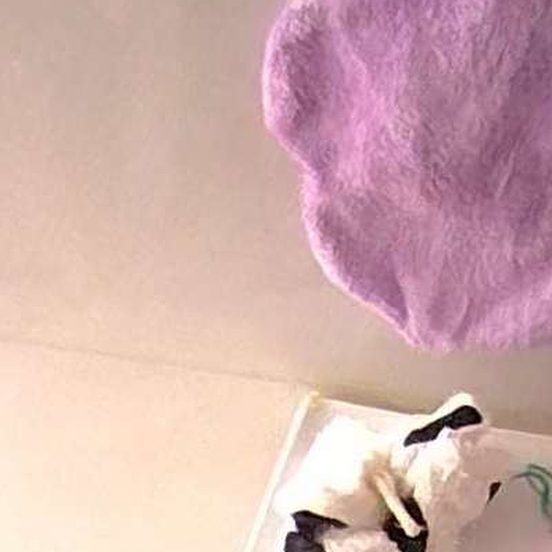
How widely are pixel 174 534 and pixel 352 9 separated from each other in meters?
0.38

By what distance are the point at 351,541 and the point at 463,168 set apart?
0.18 meters

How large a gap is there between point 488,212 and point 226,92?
0.424 feet

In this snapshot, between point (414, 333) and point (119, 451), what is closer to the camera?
point (414, 333)

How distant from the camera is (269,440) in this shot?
582mm

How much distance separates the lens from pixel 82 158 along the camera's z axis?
539 mm

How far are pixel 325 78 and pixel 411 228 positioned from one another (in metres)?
0.08

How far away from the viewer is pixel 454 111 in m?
0.39

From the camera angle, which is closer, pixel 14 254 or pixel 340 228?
pixel 340 228

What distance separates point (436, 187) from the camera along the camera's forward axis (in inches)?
16.20

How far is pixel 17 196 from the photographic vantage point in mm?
572

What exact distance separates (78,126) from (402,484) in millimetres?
254

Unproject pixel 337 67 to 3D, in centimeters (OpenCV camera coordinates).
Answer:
(2.5, -8.4, 40.1)

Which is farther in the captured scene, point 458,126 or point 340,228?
point 340,228

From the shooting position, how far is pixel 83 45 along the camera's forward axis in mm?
491

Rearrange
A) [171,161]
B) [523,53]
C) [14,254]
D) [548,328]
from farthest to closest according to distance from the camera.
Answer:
[14,254] → [171,161] → [548,328] → [523,53]

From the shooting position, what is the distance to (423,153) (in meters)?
0.40

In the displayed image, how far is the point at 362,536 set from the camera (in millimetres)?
441

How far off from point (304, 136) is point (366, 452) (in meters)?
0.16

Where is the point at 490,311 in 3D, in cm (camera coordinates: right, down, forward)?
(10.1, 1.7, 45.0)

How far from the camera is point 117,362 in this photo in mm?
601

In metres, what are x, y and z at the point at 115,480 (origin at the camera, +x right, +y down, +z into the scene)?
(-0.108, 0.138, 0.641)

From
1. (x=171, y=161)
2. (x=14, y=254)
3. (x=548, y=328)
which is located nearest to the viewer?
(x=548, y=328)
